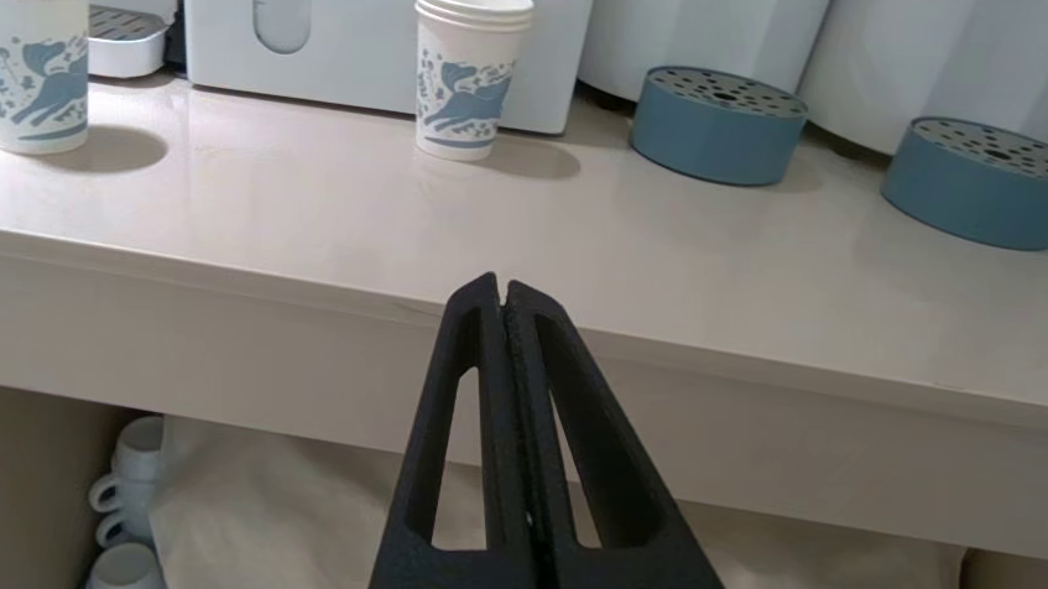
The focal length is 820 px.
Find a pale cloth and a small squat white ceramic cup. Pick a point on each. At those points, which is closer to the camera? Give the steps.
Pale cloth: at (269, 507), depth ≈ 68.8 cm
Small squat white ceramic cup: at (473, 16), depth ≈ 48.4 cm
Compare the depths: 48.4 < 68.8
Closer: small squat white ceramic cup
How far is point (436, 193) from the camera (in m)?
0.49
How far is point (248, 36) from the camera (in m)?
0.57
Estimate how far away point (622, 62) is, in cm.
65.1
